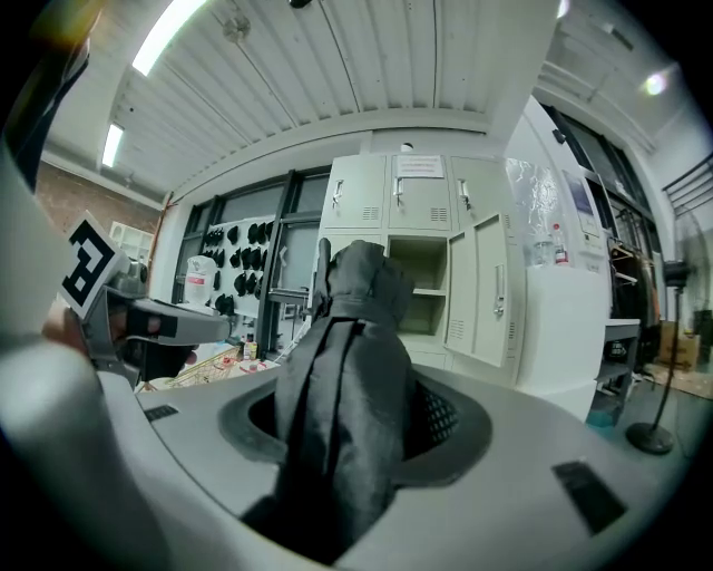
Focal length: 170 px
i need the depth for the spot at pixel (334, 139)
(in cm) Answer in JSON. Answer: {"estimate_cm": 139.8}
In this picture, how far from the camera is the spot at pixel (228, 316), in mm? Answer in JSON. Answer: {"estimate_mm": 1759}
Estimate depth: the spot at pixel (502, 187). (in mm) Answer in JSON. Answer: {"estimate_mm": 562}
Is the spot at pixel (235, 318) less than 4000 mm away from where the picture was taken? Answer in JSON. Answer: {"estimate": true}
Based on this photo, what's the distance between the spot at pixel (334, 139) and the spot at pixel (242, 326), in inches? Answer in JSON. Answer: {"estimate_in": 89.1}
